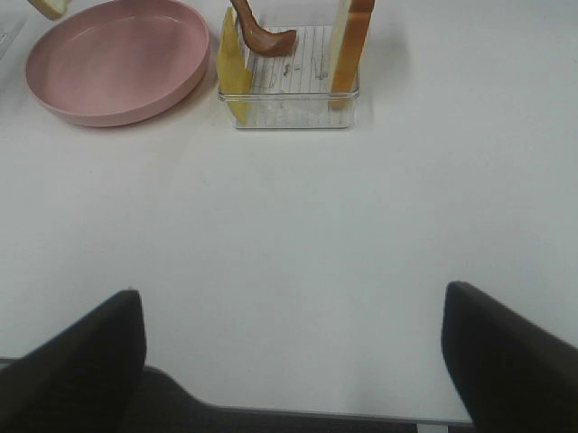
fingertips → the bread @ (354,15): 0.32 m
